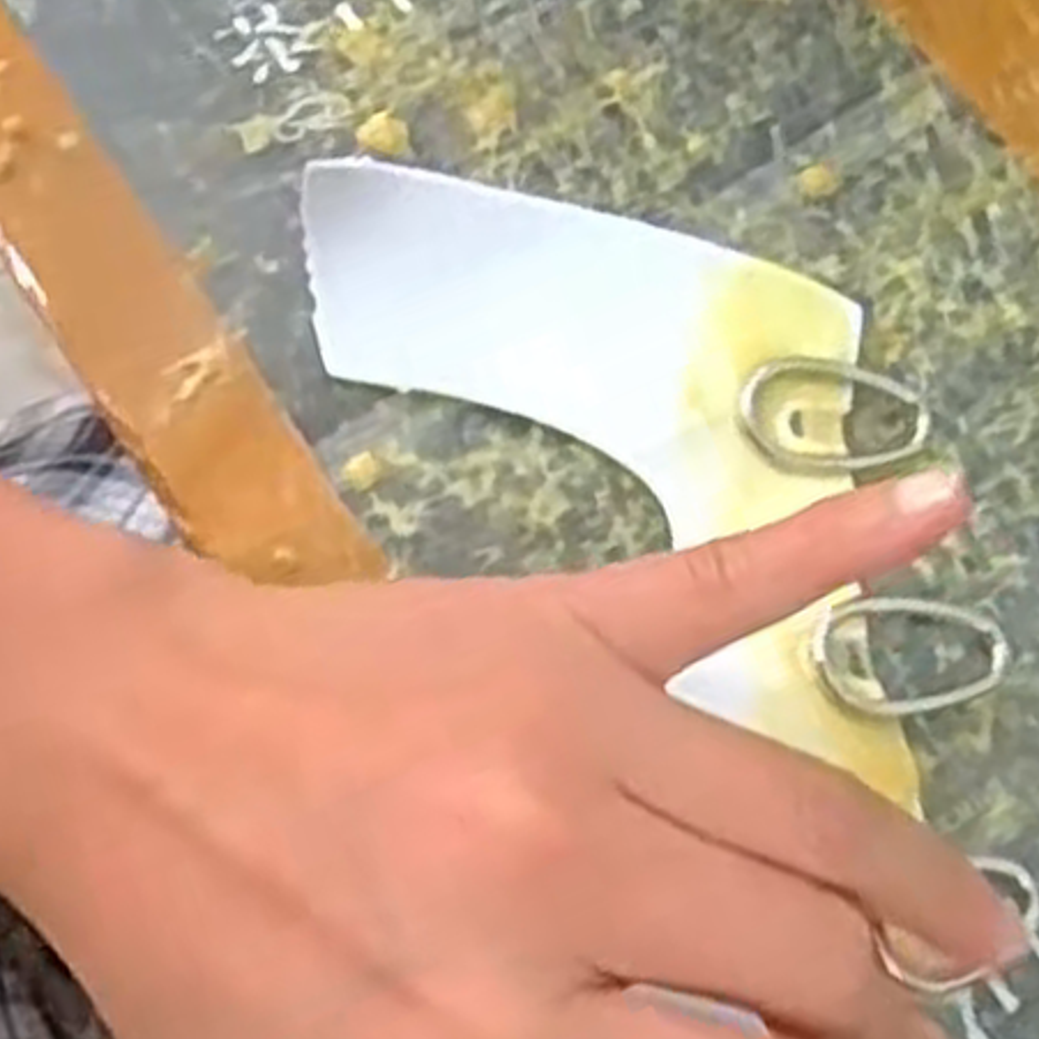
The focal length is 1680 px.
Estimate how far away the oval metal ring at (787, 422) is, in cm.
29.5
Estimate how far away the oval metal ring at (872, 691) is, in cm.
27.9
